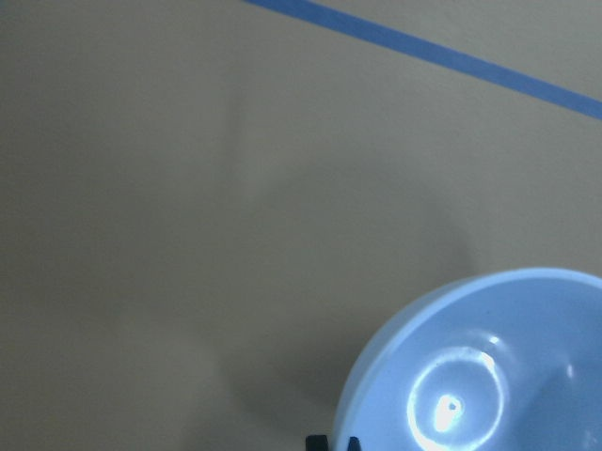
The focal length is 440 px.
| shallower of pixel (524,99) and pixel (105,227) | pixel (105,227) |
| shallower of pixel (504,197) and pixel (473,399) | pixel (473,399) |
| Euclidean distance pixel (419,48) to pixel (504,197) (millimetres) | 91 |
